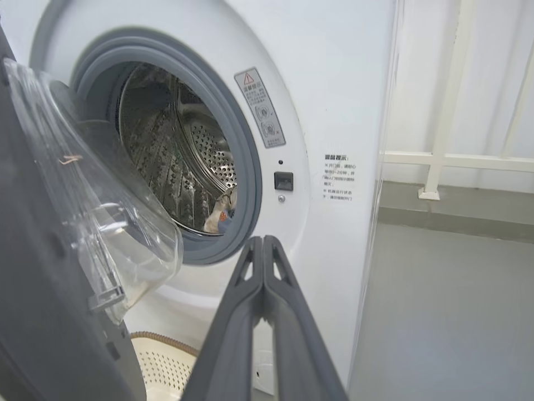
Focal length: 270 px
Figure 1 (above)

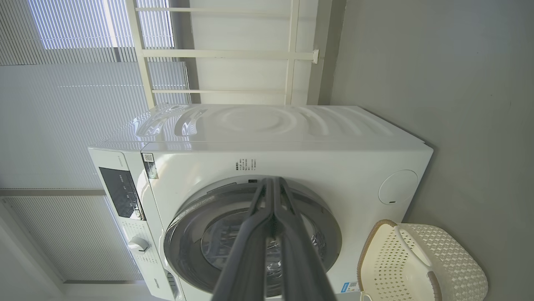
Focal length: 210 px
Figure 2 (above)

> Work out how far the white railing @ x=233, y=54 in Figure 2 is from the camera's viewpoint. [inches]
~38.8 inches
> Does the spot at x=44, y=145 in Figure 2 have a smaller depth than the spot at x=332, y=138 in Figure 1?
no
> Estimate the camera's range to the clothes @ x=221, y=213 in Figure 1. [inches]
~19.7 inches
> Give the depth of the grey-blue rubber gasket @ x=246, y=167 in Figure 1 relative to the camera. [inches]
~12.0 inches
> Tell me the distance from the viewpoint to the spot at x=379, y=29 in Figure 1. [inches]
~7.6 inches
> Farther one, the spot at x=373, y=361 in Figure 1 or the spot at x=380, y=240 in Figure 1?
the spot at x=380, y=240 in Figure 1
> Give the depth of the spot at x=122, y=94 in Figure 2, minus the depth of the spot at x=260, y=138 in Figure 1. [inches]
33.3 inches
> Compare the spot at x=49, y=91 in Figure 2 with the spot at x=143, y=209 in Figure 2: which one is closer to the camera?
the spot at x=143, y=209 in Figure 2
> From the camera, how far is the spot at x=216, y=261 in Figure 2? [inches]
~22.3 inches
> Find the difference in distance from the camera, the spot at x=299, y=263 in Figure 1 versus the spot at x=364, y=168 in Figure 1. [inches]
~3.0 inches
